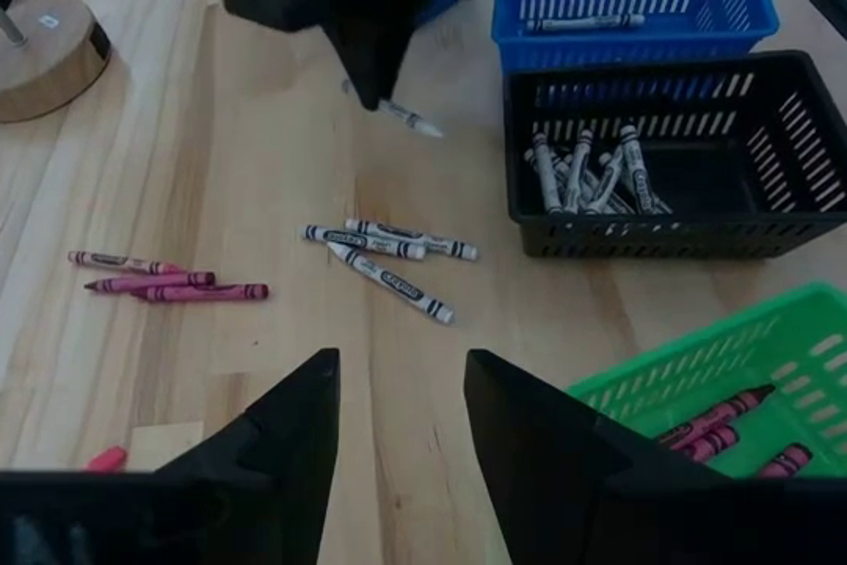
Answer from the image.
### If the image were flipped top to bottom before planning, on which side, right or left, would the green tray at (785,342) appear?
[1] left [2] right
2

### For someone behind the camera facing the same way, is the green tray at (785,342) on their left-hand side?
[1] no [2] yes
1

